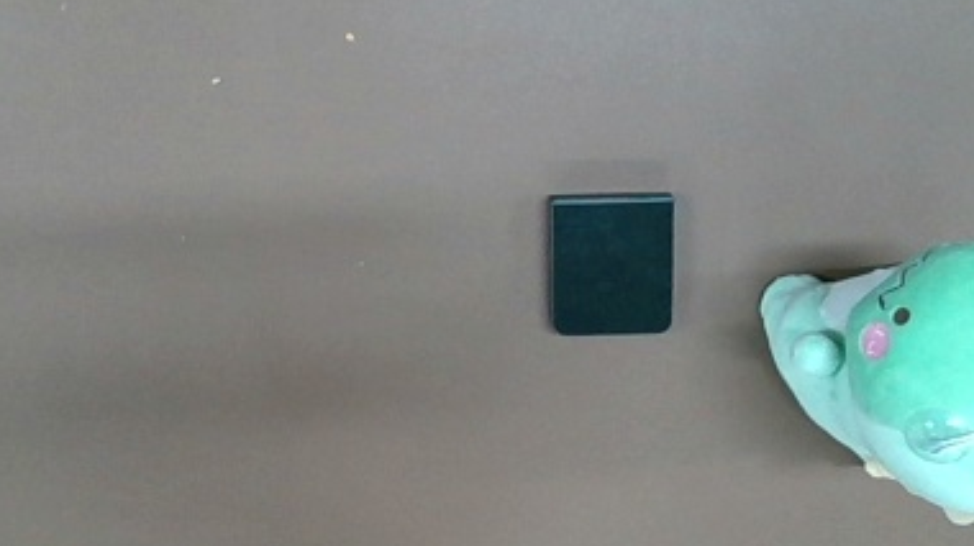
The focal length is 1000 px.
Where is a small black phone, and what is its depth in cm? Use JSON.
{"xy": [611, 265], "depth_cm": 58.6}
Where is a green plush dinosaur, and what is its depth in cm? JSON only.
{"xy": [939, 367], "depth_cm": 42.9}
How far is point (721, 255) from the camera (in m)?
0.589
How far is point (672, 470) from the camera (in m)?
0.618
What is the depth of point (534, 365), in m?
0.609
